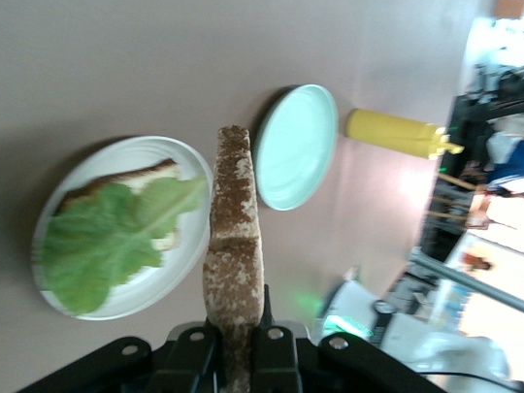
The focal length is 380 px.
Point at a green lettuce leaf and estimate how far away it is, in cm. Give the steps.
Location: (97, 245)
Edges: (45, 282), (202, 175)
Apparent size = sqrt((202 - 45)^2 + (282 - 175)^2) = 190 px
Real size: about 18.7 cm
Depth = focal length * real size / apparent size = 380 * 18.7 / 190 = 37.4 cm
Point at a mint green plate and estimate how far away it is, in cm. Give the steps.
Location: (296, 138)
Edges: (276, 209), (312, 84)
Apparent size = sqrt((312 - 276)^2 + (209 - 84)^2) = 130 px
Real size: about 19.7 cm
Depth = focal length * real size / apparent size = 380 * 19.7 / 130 = 57.6 cm
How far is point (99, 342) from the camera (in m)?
0.422
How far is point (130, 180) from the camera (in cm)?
37.0
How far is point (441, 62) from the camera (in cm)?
110.9
